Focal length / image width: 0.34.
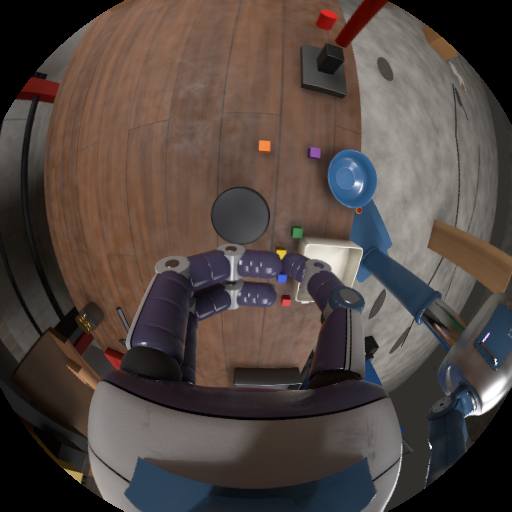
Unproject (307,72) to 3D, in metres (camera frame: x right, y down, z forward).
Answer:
(0.107, -0.381, 0.201)

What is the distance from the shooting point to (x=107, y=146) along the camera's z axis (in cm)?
26.7

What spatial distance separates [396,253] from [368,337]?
46.53 inches

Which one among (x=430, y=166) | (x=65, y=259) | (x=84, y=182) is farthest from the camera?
(x=430, y=166)

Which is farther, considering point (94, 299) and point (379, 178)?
point (379, 178)

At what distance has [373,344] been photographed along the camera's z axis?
5.377 feet

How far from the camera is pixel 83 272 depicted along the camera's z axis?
416 millimetres

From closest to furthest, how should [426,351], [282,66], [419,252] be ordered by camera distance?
[282,66] → [419,252] → [426,351]

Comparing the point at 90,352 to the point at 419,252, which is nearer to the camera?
the point at 419,252

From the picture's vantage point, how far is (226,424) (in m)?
0.019

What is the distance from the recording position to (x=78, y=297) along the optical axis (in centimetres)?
46.9

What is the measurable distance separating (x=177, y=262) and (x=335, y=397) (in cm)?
7.9

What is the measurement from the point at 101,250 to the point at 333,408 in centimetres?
61.0

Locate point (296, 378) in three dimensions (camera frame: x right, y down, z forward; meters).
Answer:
(0.154, 0.467, 0.534)

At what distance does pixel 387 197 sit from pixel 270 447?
1644 mm

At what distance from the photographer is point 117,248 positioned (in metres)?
0.381

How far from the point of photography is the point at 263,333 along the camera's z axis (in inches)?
19.50

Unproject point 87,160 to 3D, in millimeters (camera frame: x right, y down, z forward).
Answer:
(-485, -275, 271)

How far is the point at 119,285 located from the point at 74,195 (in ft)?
1.123

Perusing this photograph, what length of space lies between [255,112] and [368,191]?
0.288 metres

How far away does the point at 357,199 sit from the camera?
1.036ft

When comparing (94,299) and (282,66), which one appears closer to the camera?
(282,66)

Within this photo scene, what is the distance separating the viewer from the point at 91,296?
1.508 ft
